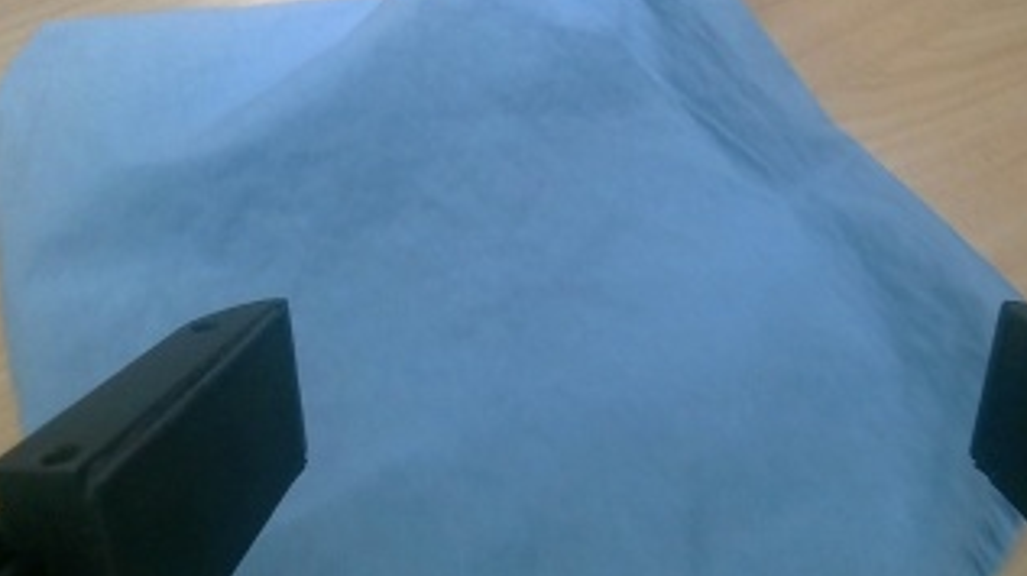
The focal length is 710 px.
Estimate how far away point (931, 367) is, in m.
0.152
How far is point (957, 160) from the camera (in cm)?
19.8
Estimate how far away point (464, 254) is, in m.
0.159
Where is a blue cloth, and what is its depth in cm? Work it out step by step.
Position in the image: (643, 312)
Edge pixels: (3, 300), (1007, 286)
Size in pixels = √((1007 − 3)² + (300 − 286)²) = 1004 px
True size ≈ 22.0 cm
Distance from the camera = focal length × true size ÷ size in pixels = 710 × 22.0 ÷ 1004 = 15.6 cm
